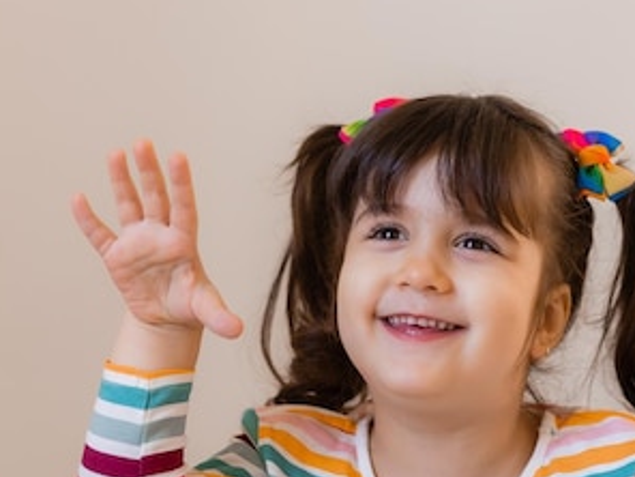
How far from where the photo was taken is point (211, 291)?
1.10 metres

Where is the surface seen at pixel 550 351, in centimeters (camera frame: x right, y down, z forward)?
(21, 10, 140)

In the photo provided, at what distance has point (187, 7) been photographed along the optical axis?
2514 millimetres

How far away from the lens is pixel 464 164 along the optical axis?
1255mm

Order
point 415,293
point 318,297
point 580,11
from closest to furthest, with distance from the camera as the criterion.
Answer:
point 415,293 → point 318,297 → point 580,11

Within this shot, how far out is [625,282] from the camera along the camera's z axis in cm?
142

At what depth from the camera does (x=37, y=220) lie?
2.54 m

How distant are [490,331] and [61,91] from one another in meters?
1.44

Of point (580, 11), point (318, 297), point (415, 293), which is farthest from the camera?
point (580, 11)

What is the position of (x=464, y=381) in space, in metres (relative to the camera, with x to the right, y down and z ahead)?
(0.11, 0.11, 1.22)

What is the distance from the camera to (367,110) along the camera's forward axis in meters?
2.51

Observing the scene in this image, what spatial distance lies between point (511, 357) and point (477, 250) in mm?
89

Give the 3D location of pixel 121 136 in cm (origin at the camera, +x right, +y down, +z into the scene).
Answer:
(-30, -16, 253)

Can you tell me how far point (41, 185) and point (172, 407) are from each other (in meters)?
1.45

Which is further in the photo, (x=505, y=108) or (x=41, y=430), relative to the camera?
(x=41, y=430)

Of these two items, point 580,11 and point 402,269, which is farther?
point 580,11

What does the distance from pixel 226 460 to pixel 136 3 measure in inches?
54.0

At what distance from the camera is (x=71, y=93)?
8.30ft

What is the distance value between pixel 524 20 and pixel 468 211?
4.16 ft

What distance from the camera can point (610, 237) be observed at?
8.05 feet

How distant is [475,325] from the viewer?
1.22m

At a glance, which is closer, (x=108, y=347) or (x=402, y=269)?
(x=402, y=269)

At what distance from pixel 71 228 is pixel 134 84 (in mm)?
244
